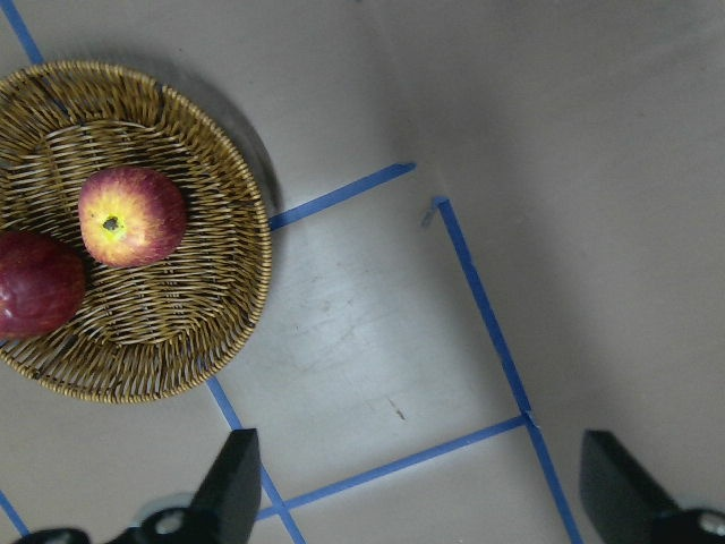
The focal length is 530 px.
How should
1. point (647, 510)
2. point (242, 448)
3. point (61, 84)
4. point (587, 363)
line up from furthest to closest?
point (587, 363) → point (61, 84) → point (242, 448) → point (647, 510)

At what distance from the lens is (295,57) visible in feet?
1.236

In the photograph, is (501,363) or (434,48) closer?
(434,48)

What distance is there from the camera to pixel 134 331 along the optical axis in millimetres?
429

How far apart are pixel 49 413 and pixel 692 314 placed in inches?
21.58

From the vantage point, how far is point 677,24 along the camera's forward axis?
373 mm

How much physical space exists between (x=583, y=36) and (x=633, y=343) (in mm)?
244

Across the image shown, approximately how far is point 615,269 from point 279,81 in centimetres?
29.7

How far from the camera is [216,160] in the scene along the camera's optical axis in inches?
15.04

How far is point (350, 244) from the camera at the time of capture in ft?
1.366

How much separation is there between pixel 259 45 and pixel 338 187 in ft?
0.373

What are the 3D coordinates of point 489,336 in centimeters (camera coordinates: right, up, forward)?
(9.7, -5.3, 43.5)

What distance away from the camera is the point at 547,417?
45.3 cm

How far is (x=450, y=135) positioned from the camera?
39.3 centimetres

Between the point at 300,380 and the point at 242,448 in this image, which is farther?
the point at 300,380

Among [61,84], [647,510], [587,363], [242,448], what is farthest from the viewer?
[587,363]

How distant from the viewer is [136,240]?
35.1 centimetres

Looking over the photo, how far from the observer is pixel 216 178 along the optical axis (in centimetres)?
39.2

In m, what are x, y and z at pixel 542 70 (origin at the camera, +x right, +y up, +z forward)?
(0.122, 0.145, 0.381)

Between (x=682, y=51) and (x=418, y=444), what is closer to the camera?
(x=682, y=51)

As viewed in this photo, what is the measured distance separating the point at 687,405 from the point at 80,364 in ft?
1.649

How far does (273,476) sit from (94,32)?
38.1 centimetres

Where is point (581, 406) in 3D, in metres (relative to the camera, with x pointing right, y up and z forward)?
(0.179, -0.115, 0.451)
